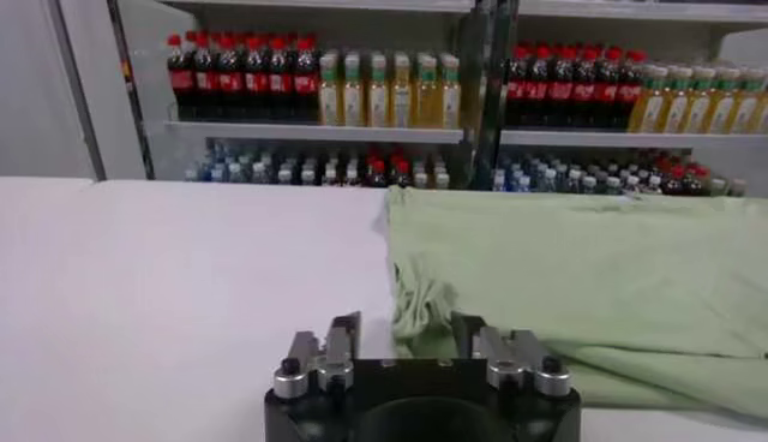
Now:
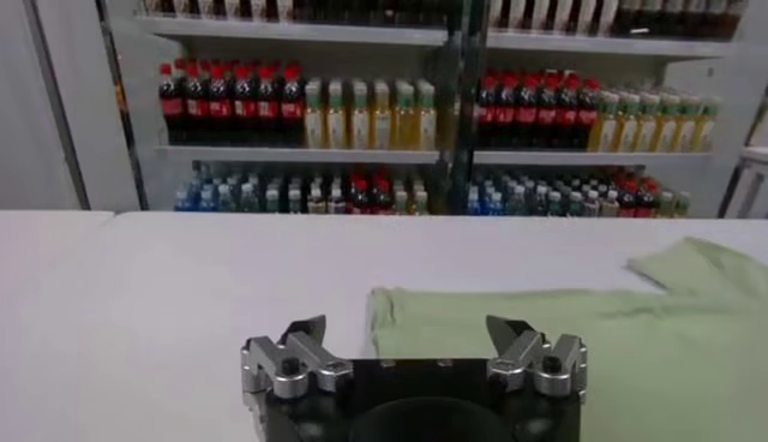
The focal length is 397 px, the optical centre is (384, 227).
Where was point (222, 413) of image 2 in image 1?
[157, 424]
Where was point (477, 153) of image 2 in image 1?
[504, 132]
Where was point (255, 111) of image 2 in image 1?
[266, 84]
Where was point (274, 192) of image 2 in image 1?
[286, 172]
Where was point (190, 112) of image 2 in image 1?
[199, 86]
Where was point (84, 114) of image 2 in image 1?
[101, 93]
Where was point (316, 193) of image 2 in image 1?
[330, 174]
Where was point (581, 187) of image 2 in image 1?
[619, 173]
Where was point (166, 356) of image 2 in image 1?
[106, 344]
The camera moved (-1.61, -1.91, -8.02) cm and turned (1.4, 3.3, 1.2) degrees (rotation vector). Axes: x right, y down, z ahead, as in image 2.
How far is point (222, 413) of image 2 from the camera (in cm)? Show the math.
Same point in image 1: (157, 424)
Lens distortion: small
With the camera's turn undone = (157, 424) rotated by (-1.4, -3.3, -1.2) degrees = (127, 449)
Parallax in x = 127 - 222 = -95 px
Pixels from centre = 127 - 384 = -257 px
Depth = (focal length * move right - pixels from centre * move ahead) / parallax = (397 * (-1.61) - (-257) * (-8.02)) / (-95) = (-639.17 - 2061.14) / (-95) = -2700.31 / (-95) = 28.4 cm
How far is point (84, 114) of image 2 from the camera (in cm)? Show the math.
Same point in image 1: (101, 93)
Lens distortion: small
With the camera's turn undone = (101, 93) rotated by (-1.4, -3.3, -1.2) degrees = (65, 104)
Parallax in x = 65 - 84 = -19 px
Pixels from centre = 65 - 384 = -319 px
Depth = (focal length * move right - pixels from centre * move ahead) / parallax = (397 * (-1.61) - (-319) * (-8.02)) / (-19) = (-639.17 - 2558.38) / (-19) = -3197.55 / (-19) = 168.3 cm
